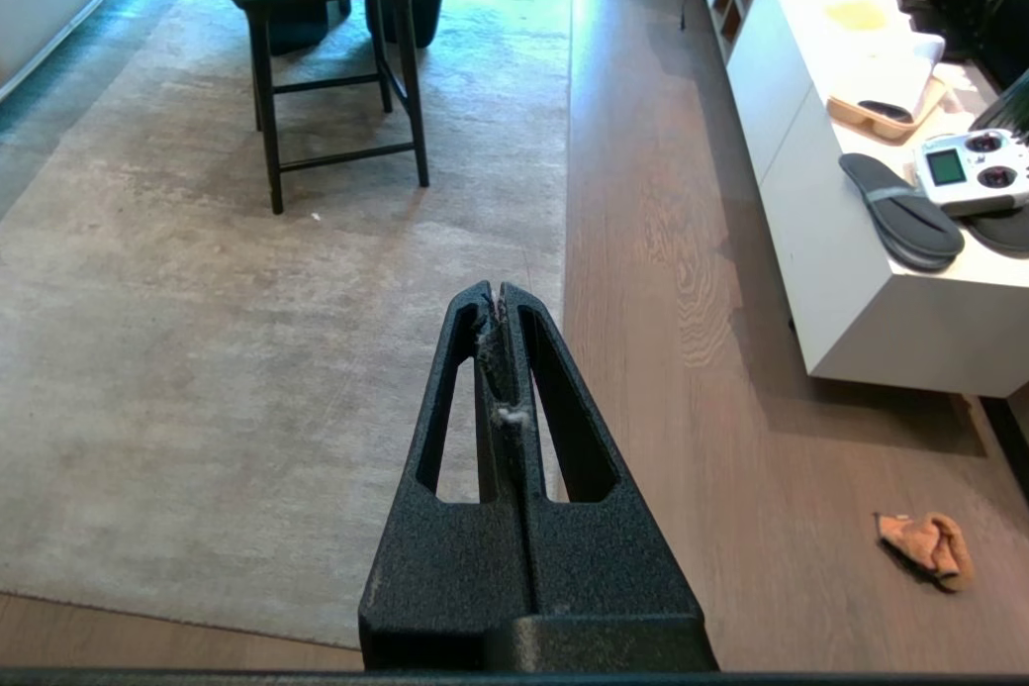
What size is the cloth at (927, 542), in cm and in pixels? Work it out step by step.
Physical size ≈ 10.5 cm
Endpoints: (911, 563), (948, 517)
Size in pixels = √((948 - 911)² + (563 - 517)²) = 59 px
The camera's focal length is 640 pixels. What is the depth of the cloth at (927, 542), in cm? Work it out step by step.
Distance from the camera = focal length × physical size / size in pixels = 640 × 10.5 / 59 = 113.9 cm
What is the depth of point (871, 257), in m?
1.08
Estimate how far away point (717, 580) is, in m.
1.12
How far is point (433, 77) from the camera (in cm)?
208.4
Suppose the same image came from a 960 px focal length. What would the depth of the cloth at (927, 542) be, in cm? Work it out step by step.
Distance from the camera = focal length × physical size / size in pixels = 960 × 10.5 / 59 = 170.8 cm
